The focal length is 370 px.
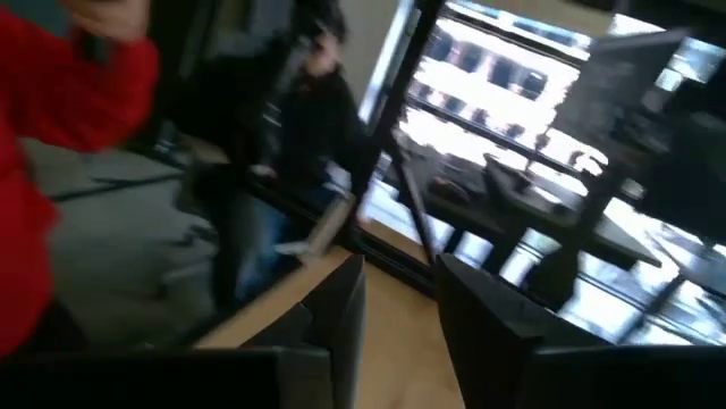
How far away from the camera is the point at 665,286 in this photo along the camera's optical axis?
2.214 m

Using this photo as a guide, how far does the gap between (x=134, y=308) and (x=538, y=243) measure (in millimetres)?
1410

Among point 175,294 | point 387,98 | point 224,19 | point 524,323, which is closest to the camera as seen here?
point 524,323

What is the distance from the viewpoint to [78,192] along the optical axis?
1.817 metres

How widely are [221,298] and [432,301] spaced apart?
73.0 centimetres

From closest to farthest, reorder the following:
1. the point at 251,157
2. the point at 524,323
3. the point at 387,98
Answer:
the point at 524,323 < the point at 387,98 < the point at 251,157

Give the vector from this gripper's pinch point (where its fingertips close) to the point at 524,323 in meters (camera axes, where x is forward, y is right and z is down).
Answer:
(-0.045, 0.017, 0.003)

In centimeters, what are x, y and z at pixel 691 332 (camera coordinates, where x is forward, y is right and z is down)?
(245.7, 217.6, 87.0)

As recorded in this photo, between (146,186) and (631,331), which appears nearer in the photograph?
(146,186)

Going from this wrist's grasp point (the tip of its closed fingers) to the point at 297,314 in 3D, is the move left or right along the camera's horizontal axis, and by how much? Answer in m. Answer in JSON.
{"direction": "left", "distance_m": 0.024}

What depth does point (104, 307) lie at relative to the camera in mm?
1312

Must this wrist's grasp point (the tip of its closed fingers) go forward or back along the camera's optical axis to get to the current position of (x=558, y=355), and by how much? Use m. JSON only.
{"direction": "back", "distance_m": 0.057}

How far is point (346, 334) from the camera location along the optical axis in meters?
0.070

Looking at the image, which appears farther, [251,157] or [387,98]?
[251,157]

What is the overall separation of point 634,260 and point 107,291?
1747 millimetres

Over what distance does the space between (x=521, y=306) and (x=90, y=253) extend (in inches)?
73.77

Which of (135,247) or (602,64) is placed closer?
(602,64)

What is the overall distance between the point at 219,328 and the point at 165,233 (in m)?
1.590

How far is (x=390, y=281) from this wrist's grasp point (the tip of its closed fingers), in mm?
556

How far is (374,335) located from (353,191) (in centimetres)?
25.2

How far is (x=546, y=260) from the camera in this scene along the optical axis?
60.8 centimetres

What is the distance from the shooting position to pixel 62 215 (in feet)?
5.377

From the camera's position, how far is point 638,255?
0.925 metres

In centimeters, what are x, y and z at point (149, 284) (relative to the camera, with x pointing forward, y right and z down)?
(147.1, -90.0, 32.6)

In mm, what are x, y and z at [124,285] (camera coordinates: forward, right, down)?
(1423, -970, 320)

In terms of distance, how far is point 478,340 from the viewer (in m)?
0.074

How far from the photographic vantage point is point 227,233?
1.107 metres
